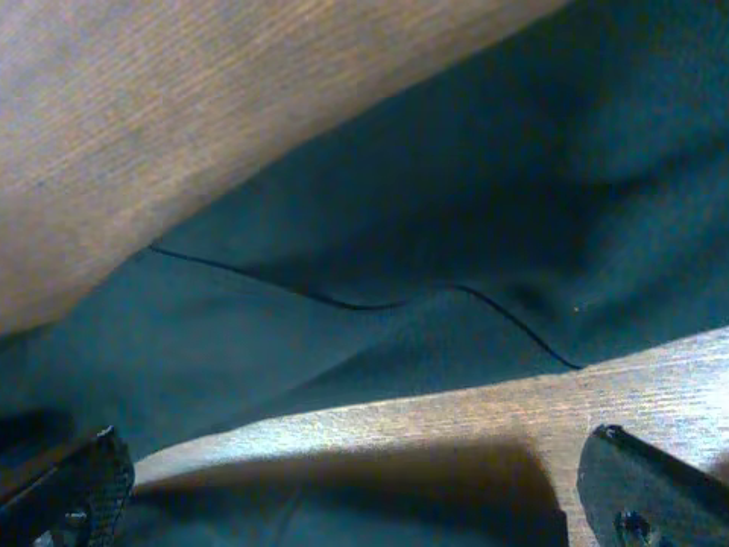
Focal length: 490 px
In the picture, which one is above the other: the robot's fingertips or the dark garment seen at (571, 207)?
the dark garment seen at (571, 207)
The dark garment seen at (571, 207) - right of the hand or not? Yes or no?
yes
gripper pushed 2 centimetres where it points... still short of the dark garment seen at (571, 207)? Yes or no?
yes
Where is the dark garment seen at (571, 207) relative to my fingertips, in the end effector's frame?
5.9 centimetres to the right, then 3.2 centimetres up, then 5.7 centimetres forward
